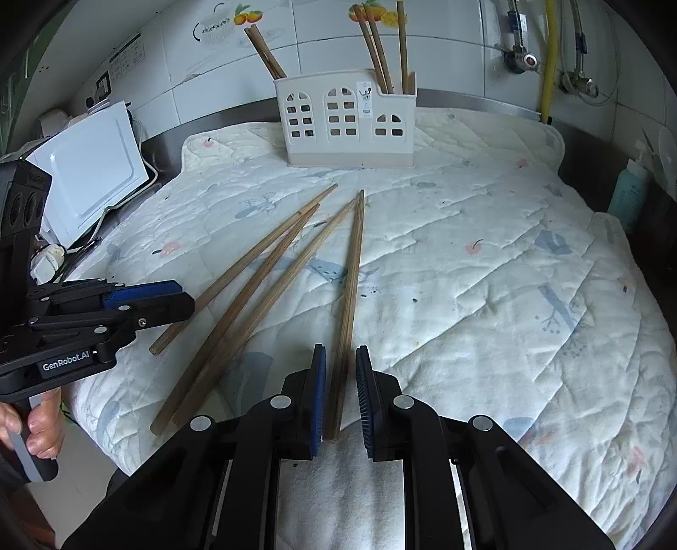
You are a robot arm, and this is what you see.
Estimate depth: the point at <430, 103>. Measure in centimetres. 33.9 cm
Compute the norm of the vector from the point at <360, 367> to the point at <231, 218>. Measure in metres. 0.226 m
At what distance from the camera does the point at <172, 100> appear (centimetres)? 40.7 cm
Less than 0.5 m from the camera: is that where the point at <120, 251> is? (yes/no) Yes
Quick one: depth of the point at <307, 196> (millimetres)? 275 mm
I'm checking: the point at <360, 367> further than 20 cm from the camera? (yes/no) No
